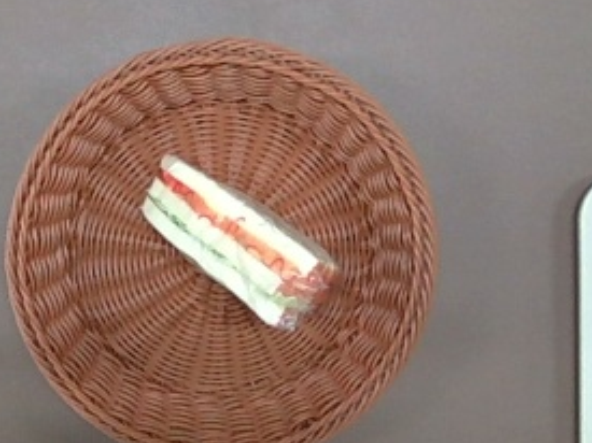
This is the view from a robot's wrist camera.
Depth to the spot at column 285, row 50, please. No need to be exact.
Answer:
About 22 inches from the camera.
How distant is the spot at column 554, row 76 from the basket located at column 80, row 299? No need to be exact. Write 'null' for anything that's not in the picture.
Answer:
About 15 inches apart.
